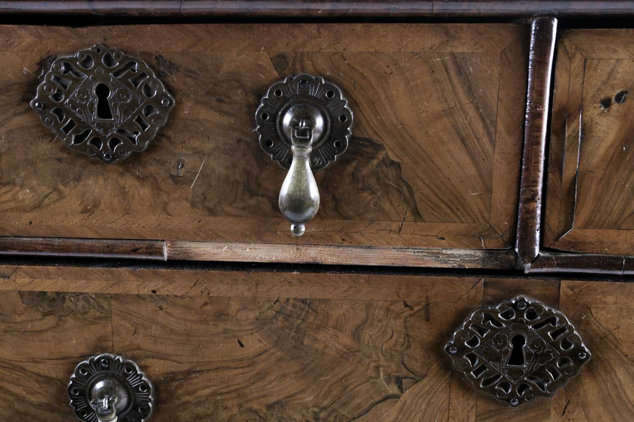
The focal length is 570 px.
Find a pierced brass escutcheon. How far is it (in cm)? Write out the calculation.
Pixel: (518, 350)
Endpoints: (444, 347), (589, 353)
Size in the image = √((589 − 444)² + (353 − 347)²) = 145 px
Physical size ≈ 6.8 cm
Depth = focal length × physical size ÷ size in the image = 570 × 6.8 ÷ 145 = 26.7 cm
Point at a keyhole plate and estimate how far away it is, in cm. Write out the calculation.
Pixel: (103, 102)
Endpoints: (37, 90), (168, 116)
Size in the image = √((168 − 37)² + (116 − 90)²) = 134 px
Physical size ≈ 6.1 cm
Depth = focal length × physical size ÷ size in the image = 570 × 6.1 ÷ 134 = 25.9 cm
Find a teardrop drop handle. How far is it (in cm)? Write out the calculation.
Pixel: (300, 182)
Endpoints: (297, 235), (302, 120)
Size in the image = √((302 − 297)² + (235 − 120)²) = 115 px
Physical size ≈ 4.9 cm
Depth = focal length × physical size ÷ size in the image = 570 × 4.9 ÷ 115 = 24.3 cm
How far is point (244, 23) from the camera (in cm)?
25.7
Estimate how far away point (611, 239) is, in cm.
26.3
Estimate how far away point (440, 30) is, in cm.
25.3
